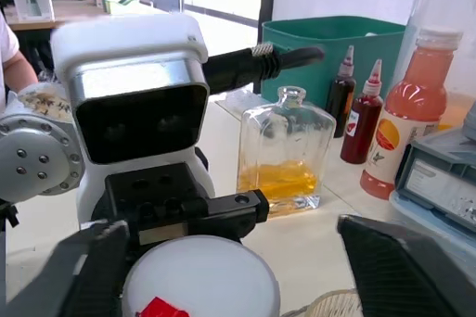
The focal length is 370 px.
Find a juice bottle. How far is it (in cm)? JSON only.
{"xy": [414, 109], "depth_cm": 41.0}
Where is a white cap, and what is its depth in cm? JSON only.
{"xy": [210, 276], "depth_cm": 9.3}
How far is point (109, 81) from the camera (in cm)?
9.9
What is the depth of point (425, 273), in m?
0.066
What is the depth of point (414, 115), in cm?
41.1
